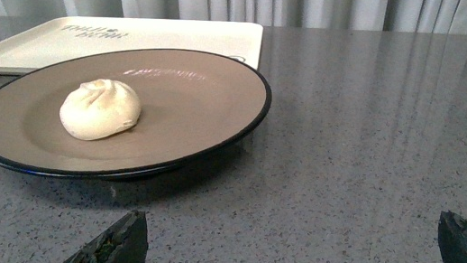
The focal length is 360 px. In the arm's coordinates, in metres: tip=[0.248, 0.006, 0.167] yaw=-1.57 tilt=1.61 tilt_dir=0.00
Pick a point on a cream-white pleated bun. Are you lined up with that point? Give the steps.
Cream-white pleated bun: at (103, 108)
Where the gripper would land if lowered vertically: below the image
Offset right in the image ≈ -0.120 m
Offset up in the image ≈ 0.164 m
Image right, in the arm's axes = (cos(yaw), sin(yaw)) = (cos(-1.57), sin(-1.57)) = (0.001, -1.000)
Image up, in the arm's axes = (-sin(yaw), cos(yaw)) = (1.000, 0.001)
Move = offset right · image right + offset up · image up = -0.120 · (0.001, -1.000) + 0.164 · (1.000, 0.001) = (0.164, 0.120) m
New position = tip + move = (0.248, 0.006) + (0.164, 0.120) = (0.412, 0.126) m
Distance to move = √(0.164² + 0.120²) = 0.203 m
Lined up (within 0.02 m)? 0.203 ≥ 0.02, so no
